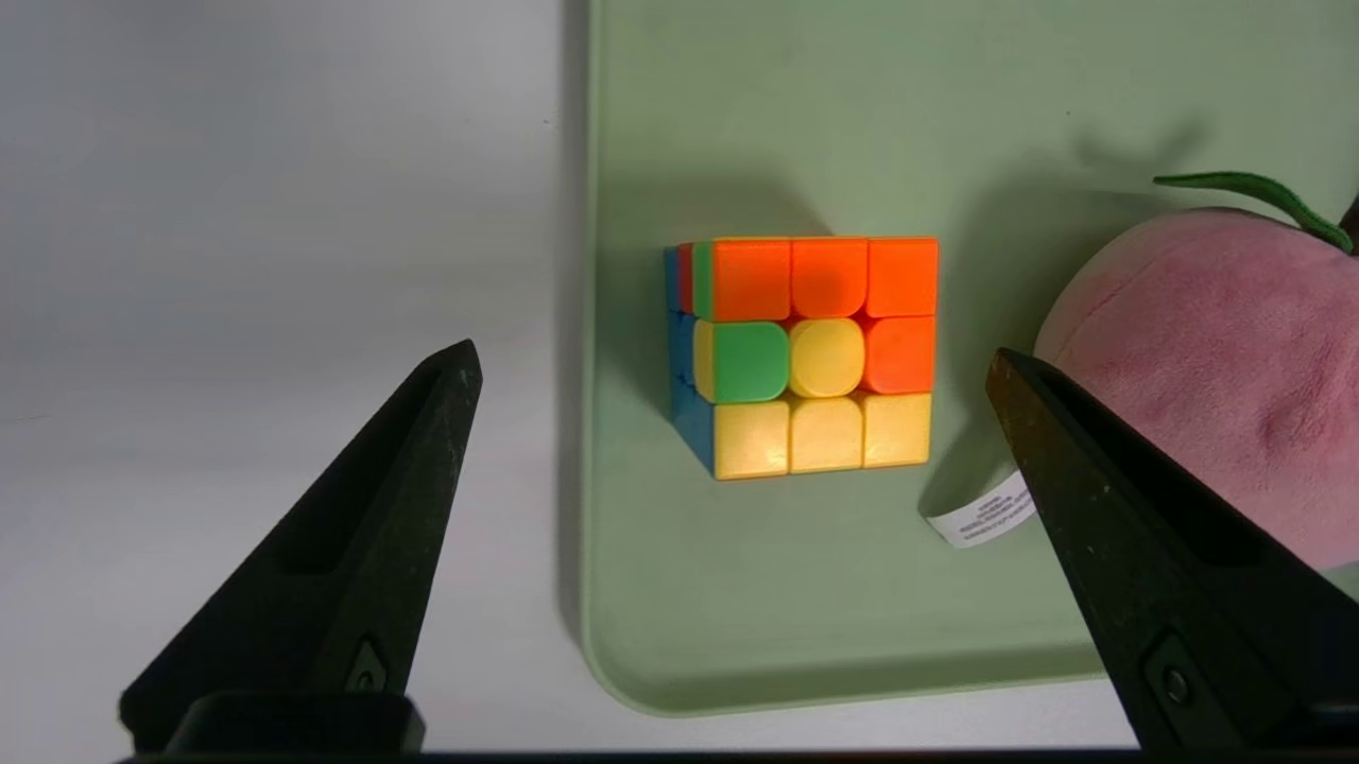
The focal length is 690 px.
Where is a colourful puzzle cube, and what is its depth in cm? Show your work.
Pixel: (800, 314)
Edges: (800, 239), (805, 471)
Span in the image = sqrt((805 - 800)**2 + (471 - 239)**2) = 232 px
Actual span ~ 5.4 cm
Depth = focal length * actual span / span in the image = 690 * 5.4 / 232 = 16.1 cm
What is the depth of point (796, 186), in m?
0.21
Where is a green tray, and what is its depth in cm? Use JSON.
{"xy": [969, 123], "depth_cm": 21.6}
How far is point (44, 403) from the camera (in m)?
0.18
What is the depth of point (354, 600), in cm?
7.2
